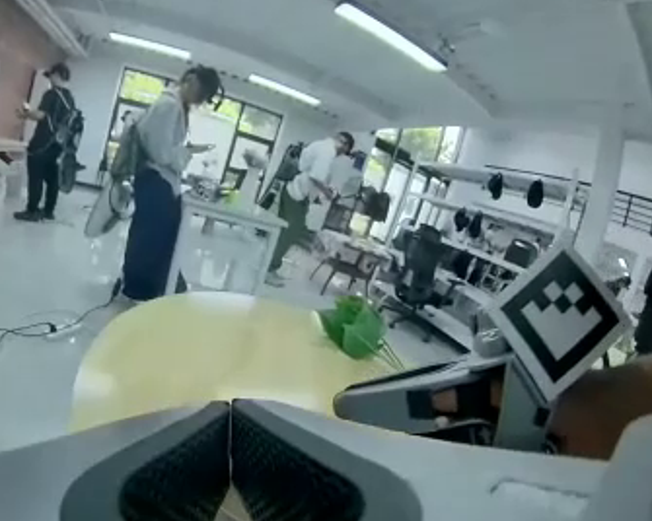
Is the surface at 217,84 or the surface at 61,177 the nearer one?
surface at 217,84
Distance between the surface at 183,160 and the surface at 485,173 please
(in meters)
3.08
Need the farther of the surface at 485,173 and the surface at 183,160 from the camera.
surface at 485,173
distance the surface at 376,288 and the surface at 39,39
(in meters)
6.00
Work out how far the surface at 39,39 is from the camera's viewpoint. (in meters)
2.16
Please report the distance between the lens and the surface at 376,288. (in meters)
4.14
